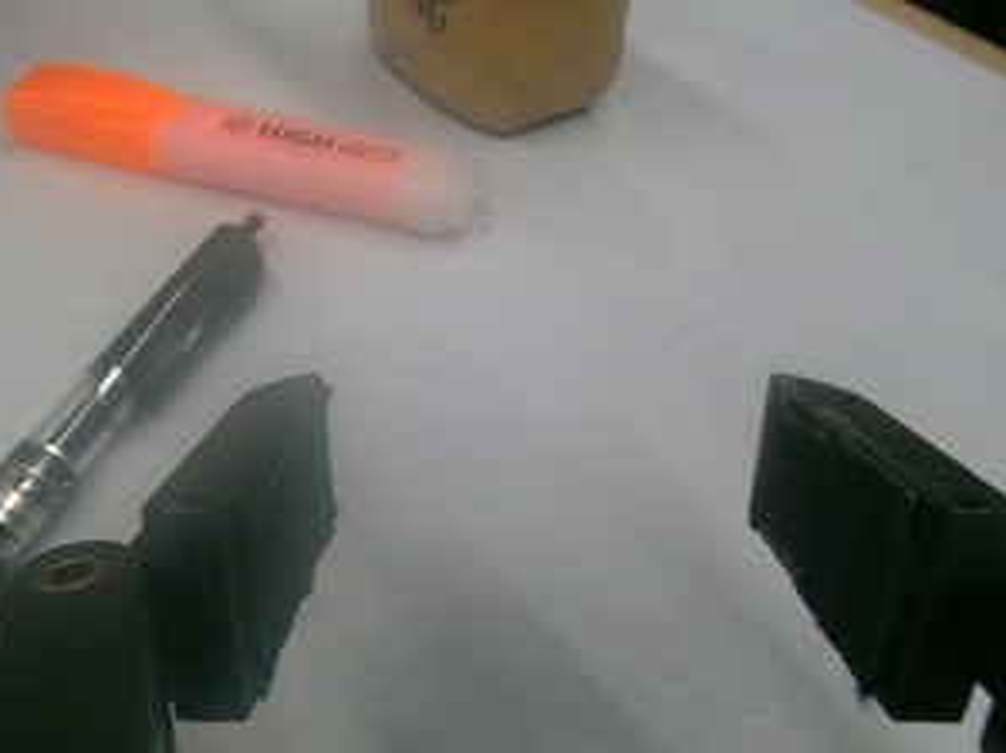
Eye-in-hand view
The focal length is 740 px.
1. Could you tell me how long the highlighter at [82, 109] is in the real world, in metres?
Around 0.120 m
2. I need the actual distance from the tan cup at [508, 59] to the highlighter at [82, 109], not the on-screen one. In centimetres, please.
Around 11.2 cm
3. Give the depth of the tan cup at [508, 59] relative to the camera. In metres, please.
Around 0.207 m
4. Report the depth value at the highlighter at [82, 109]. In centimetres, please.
Around 18.1 cm
